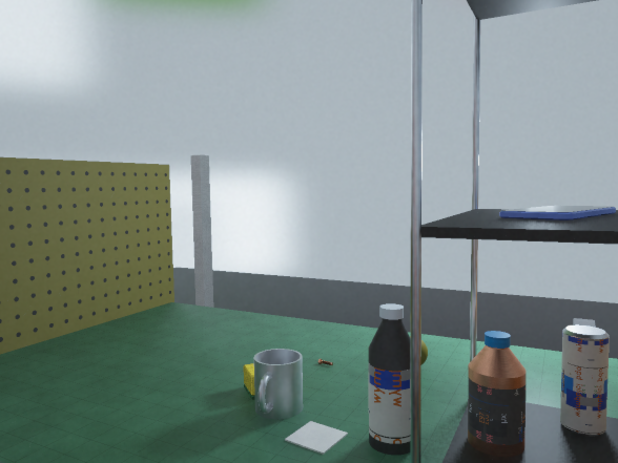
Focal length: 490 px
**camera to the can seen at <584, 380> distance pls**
approximately 64.1 cm

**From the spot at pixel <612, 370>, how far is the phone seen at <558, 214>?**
approximately 55.8 cm

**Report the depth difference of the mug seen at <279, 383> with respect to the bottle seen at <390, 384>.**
approximately 10.0 cm

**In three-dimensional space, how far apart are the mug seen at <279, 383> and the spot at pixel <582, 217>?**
approximately 45.0 cm

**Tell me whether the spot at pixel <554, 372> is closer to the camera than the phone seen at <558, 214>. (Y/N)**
N

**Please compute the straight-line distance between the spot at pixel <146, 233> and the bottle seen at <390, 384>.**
approximately 95.5 cm

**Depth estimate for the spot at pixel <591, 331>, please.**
approximately 65.3 cm

